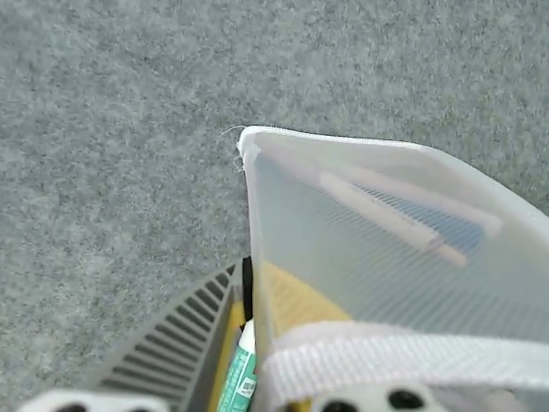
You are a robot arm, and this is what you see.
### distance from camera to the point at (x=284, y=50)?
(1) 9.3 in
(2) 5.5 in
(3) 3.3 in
(1)

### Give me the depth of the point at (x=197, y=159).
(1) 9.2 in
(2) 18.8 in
(1)

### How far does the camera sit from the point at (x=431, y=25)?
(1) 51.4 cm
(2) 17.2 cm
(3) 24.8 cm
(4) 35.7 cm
(3)

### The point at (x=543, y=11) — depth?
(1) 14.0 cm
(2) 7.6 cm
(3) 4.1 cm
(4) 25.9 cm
(4)

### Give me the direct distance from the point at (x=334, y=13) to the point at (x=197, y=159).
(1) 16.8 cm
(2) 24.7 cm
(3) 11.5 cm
(3)

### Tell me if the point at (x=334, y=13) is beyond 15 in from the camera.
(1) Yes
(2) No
(2)

